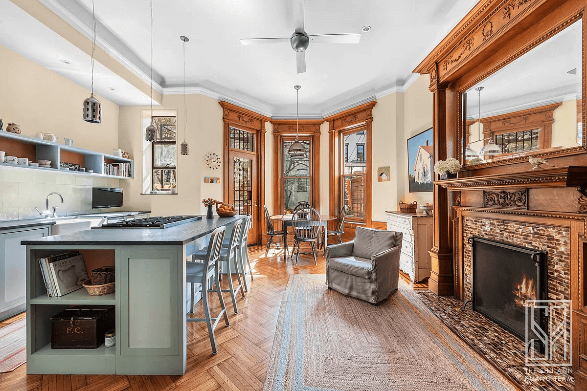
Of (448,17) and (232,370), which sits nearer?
(232,370)

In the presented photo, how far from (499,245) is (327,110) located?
4.65m

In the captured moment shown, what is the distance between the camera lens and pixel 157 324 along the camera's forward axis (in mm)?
1734

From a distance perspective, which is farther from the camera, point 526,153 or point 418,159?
point 418,159

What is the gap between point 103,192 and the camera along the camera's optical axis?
442 centimetres

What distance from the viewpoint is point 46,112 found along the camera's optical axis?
3504 millimetres

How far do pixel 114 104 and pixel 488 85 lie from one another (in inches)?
223

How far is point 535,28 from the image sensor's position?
2.02 m

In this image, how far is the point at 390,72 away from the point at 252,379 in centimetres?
473

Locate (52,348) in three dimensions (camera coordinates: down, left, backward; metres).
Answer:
(1.05, 1.65, -1.79)

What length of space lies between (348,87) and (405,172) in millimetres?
2007

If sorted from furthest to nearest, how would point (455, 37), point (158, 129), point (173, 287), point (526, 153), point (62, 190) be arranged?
point (158, 129)
point (62, 190)
point (455, 37)
point (526, 153)
point (173, 287)

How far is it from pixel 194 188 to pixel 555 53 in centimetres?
484

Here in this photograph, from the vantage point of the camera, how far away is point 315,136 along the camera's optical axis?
6.34 m

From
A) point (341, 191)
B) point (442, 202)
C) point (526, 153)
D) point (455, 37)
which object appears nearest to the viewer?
point (526, 153)

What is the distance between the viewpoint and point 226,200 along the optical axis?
5.42 m

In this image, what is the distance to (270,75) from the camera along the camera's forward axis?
4648 millimetres

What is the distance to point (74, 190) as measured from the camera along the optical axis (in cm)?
396

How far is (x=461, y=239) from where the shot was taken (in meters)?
2.93

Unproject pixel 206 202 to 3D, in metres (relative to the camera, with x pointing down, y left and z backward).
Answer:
(0.09, 1.15, -3.46)

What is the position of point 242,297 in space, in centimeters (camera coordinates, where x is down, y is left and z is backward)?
(119, 60, -307)

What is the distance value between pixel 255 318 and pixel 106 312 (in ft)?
4.04

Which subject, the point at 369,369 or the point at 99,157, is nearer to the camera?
the point at 369,369
